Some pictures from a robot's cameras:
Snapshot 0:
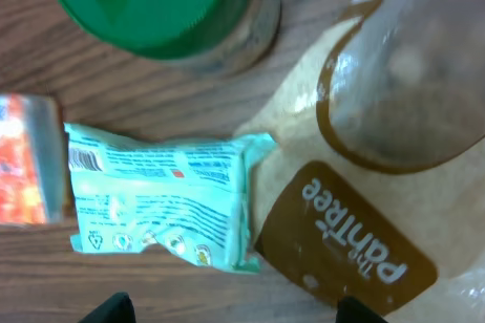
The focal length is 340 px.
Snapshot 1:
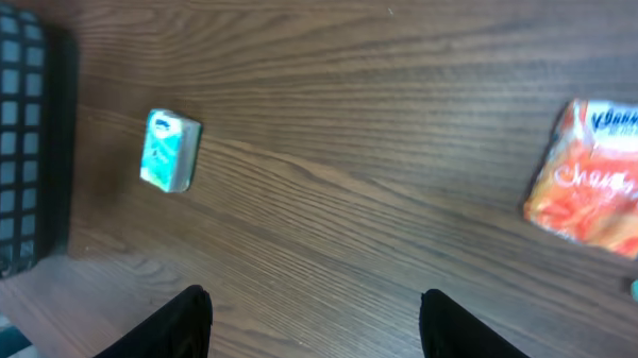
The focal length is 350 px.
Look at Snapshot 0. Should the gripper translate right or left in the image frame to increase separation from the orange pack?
Right
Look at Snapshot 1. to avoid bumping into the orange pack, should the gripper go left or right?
Left
